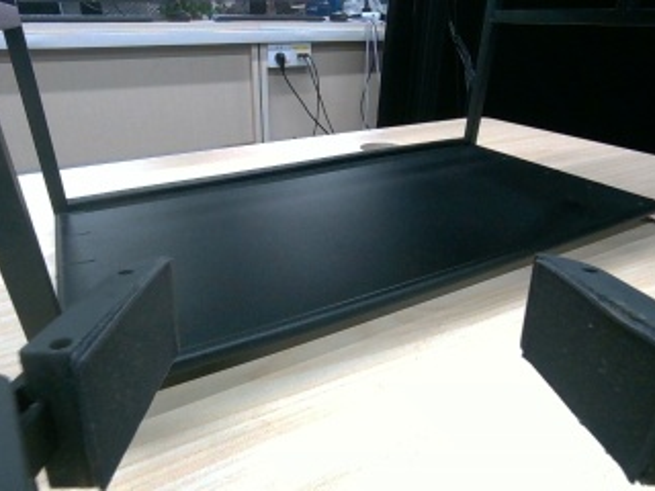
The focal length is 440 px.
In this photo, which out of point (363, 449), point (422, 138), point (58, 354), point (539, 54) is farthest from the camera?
point (539, 54)

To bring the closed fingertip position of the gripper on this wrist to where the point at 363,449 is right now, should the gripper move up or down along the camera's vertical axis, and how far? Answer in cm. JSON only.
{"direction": "down", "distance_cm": 6.2}

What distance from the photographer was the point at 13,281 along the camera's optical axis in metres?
0.122

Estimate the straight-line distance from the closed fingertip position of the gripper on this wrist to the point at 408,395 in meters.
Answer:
0.082

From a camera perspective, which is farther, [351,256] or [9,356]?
[351,256]

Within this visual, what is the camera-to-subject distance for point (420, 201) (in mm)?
322

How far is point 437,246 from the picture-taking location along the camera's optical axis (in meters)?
0.262

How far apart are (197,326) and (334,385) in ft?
0.208

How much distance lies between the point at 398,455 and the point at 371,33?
1.767 metres

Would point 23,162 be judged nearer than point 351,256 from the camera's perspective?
No

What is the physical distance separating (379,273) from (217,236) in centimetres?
10.0

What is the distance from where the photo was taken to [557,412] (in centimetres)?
16.8

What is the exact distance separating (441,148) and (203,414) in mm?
374

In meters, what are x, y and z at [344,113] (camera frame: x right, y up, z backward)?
(0.069, 0.539, -1.815)

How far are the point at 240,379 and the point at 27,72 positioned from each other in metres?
0.232

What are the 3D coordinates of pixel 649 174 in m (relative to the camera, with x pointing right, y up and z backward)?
(0.325, 0.071, -0.455)

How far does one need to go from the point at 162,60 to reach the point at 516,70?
1.043m

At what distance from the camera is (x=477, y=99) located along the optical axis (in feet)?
1.496

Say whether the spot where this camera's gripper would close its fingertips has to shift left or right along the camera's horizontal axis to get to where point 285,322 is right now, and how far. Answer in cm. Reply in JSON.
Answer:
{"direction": "left", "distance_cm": 2.5}

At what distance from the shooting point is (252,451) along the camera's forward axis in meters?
0.146

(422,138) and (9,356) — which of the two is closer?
(9,356)

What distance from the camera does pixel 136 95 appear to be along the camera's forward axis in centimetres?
137.6

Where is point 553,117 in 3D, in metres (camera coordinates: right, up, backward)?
(0.566, 0.321, -1.127)

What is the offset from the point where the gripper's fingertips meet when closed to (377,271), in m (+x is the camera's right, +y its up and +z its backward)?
(0.019, -0.007, -0.121)

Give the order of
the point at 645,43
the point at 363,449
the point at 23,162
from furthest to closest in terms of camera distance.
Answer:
the point at 23,162
the point at 645,43
the point at 363,449

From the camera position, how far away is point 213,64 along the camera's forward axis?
1463 millimetres

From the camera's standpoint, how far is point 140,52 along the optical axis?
132.9 centimetres
